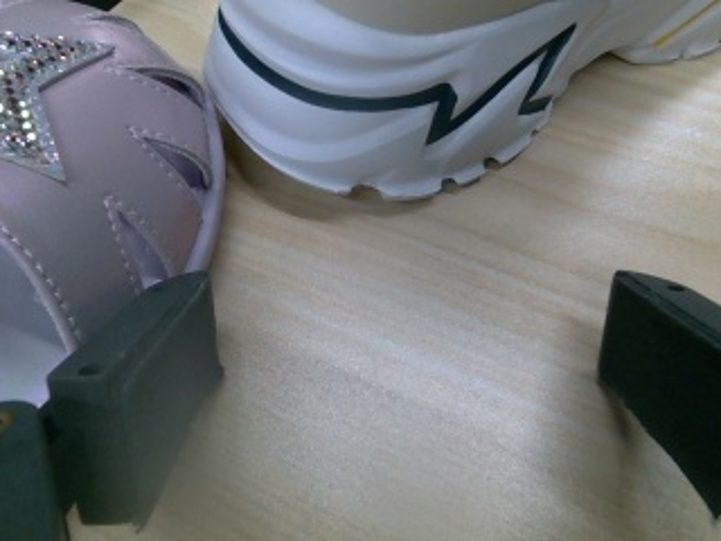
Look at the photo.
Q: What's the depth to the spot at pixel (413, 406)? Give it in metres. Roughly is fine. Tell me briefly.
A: It's about 0.10 metres away.
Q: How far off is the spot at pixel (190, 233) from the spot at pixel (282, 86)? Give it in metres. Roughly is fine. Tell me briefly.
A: Roughly 0.04 metres in a straight line.
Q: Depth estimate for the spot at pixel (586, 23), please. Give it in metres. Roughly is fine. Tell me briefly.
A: Somewhere near 0.11 metres.
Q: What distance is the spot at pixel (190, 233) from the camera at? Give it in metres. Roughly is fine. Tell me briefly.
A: Looks like 0.10 metres.
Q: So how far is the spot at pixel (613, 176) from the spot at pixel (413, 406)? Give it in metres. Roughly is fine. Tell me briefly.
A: About 0.08 metres, straight-line.
